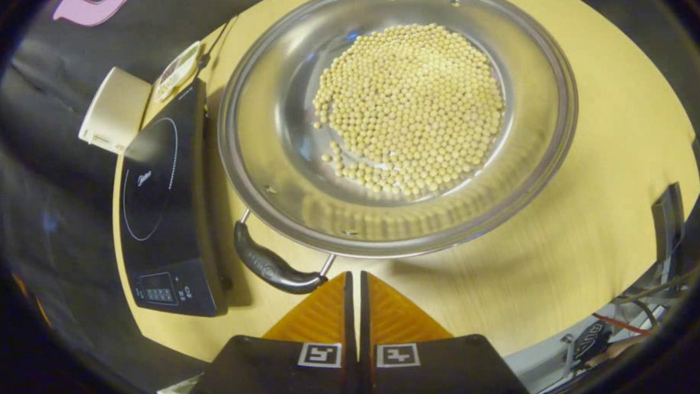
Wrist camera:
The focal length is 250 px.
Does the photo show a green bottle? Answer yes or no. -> no
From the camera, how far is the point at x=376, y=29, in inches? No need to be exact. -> 9
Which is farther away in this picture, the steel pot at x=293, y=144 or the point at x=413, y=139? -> steel pot at x=293, y=144
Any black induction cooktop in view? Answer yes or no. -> yes
